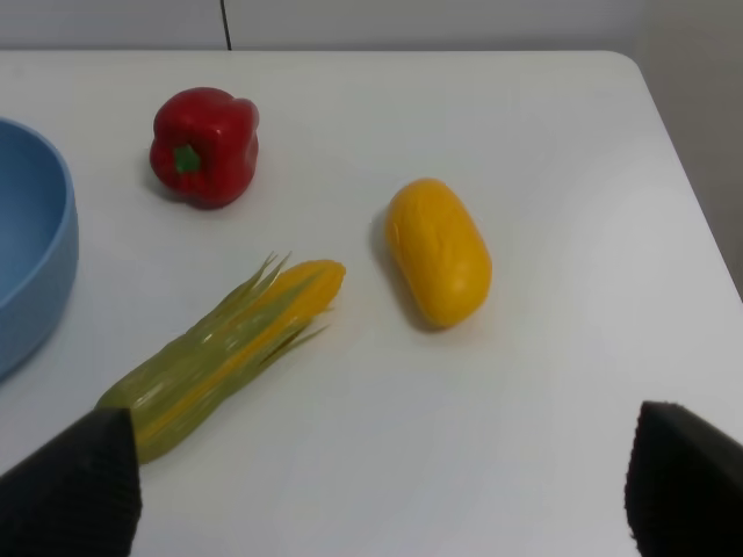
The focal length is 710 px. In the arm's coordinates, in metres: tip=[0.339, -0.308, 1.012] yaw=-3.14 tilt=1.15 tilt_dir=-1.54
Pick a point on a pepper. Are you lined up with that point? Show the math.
Pepper: pixel (204, 145)
Where the gripper would land if lowered straight down: below the picture
Error right in the picture ≈ -0.123 m
Error up in the picture ≈ 0.353 m
Picture right, in the arm's axes = (cos(yaw), sin(yaw)) = (cos(-3.14), sin(-3.14)) = (-1.000, -0.002)
Picture up, in the arm's axes = (-sin(yaw), cos(yaw)) = (0.002, -1.000)
Move = error right · picture right + error up · picture up = -0.123 · (-1.000, -0.002) + 0.353 · (0.002, -1.000) = (0.124, -0.353) m
Goal = tip + move = (0.339, -0.308) + (0.124, -0.353) = (0.463, -0.661) m
Length of the move = √(0.124² + (-0.353)²) = 0.374 m
Lined up (within 0.02 m)? 0.374 ≥ 0.02, so no
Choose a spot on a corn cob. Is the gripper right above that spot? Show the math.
Corn cob: pixel (171, 393)
Where the gripper would land if lowered straight down: below the picture
Error right in the picture ≈ -0.123 m
Error up in the picture ≈ 0.167 m
Picture right, in the arm's axes = (cos(yaw), sin(yaw)) = (cos(-3.14), sin(-3.14)) = (-1.000, -0.002)
Picture up, in the arm's axes = (-sin(yaw), cos(yaw)) = (0.002, -1.000)
Move = error right · picture right + error up · picture up = -0.123 · (-1.000, -0.002) + 0.167 · (0.002, -1.000) = (0.123, -0.167) m
Goal = tip + move = (0.339, -0.308) + (0.123, -0.167) = (0.462, -0.475) m
Length of the move = √(0.123² + (-0.167)²) = 0.207 m
Lined up (within 0.02 m)? 0.207 ≥ 0.02, so no
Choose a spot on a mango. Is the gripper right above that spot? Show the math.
Mango: pixel (434, 240)
Where the gripper would land if lowered straight down: below the picture
Error right in the picture ≈ 0.033 m
Error up in the picture ≈ 0.272 m
Picture right, in the arm's axes = (cos(yaw), sin(yaw)) = (cos(-3.14), sin(-3.14)) = (-1.000, -0.002)
Picture up, in the arm's axes = (-sin(yaw), cos(yaw)) = (0.002, -1.000)
Move = error right · picture right + error up · picture up = 0.033 · (-1.000, -0.002) + 0.272 · (0.002, -1.000) = (-0.032, -0.272) m
Goal = tip + move = (0.339, -0.308) + (-0.032, -0.272) = (0.307, -0.580) m
Length of the move = √((-0.032)² + (-0.272)²) = 0.274 m
Lined up (within 0.02 m)? 0.274 ≥ 0.02, so no
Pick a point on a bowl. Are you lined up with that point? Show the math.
Bowl: pixel (37, 197)
Where the gripper would land if lowered straight down: below the picture
Error right in the picture ≈ -0.230 m
Error up in the picture ≈ 0.308 m
Picture right, in the arm's axes = (cos(yaw), sin(yaw)) = (cos(-3.14), sin(-3.14)) = (-1.000, -0.002)
Picture up, in the arm's axes = (-sin(yaw), cos(yaw)) = (0.002, -1.000)
Move = error right · picture right + error up · picture up = -0.230 · (-1.000, -0.002) + 0.308 · (0.002, -1.000) = (0.231, -0.308) m
Goal = tip + move = (0.339, -0.308) + (0.231, -0.308) = (0.570, -0.616) m
Length of the move = √(0.231² + (-0.308)²) = 0.385 m
Lined up (within 0.02 m)? 0.385 ≥ 0.02, so no
